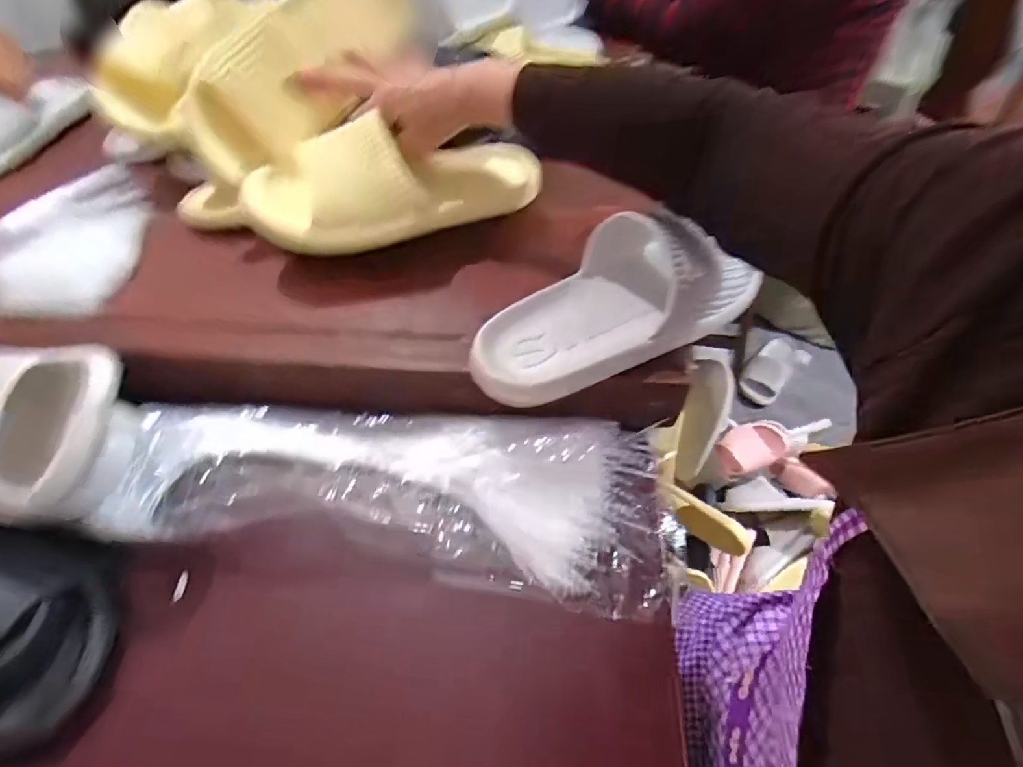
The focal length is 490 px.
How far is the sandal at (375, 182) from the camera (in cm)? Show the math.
Edges: (247, 224), (530, 150)
Real size ≈ 26.1 cm
Size in the image = √((530 - 247)² + (224 - 150)²) = 293 px
Distance from the camera = focal length · real size / size in the image = 490 · 26.1 / 293 = 43.6 cm
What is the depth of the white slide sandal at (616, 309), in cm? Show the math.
Edges: (477, 387), (755, 269)
Real size ≈ 23.3 cm
Size in the image = √((755 - 477)² + (387 - 269)²) = 302 px
Distance from the camera = focal length · real size / size in the image = 490 · 23.3 / 302 = 37.8 cm
